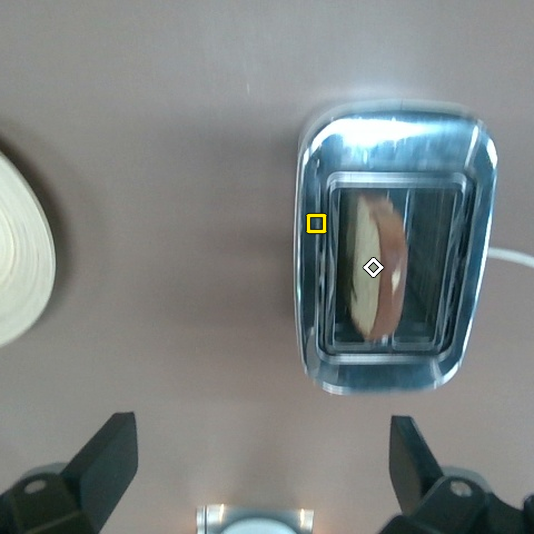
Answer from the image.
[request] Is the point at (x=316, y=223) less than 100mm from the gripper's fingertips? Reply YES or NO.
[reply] NO
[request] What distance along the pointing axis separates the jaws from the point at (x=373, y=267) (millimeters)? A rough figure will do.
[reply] 150
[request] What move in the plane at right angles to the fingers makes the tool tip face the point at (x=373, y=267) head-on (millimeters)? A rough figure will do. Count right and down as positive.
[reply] 67, -44
